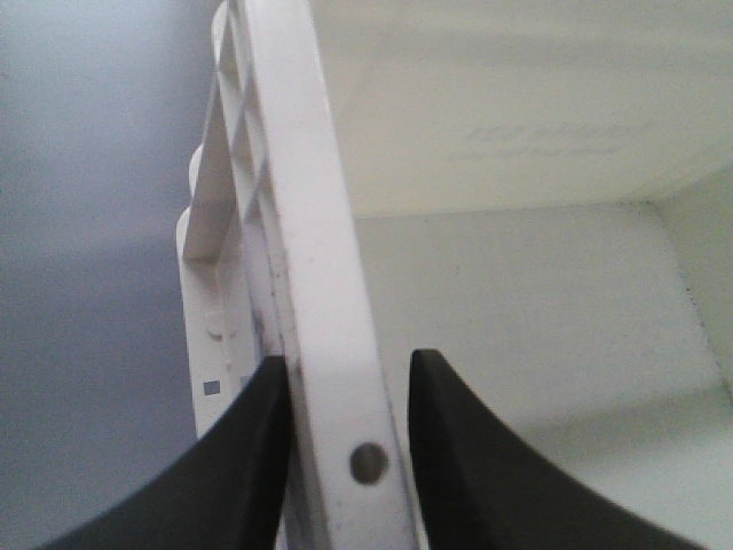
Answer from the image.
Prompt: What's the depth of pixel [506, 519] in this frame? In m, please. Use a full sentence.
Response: From the lens, pixel [506, 519] is about 0.064 m away.

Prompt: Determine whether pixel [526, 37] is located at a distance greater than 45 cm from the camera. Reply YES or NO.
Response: NO

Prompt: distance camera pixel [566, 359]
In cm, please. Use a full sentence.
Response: From the viewpoint of this photo, pixel [566, 359] is 37.1 cm away.

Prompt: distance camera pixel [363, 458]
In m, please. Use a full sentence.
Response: The distance between the lens and pixel [363, 458] is 0.095 m.

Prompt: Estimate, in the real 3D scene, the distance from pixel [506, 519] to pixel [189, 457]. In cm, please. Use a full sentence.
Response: Going straight from pixel [506, 519] to pixel [189, 457] covers 4.3 cm.

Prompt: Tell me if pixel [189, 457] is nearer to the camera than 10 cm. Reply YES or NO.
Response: YES

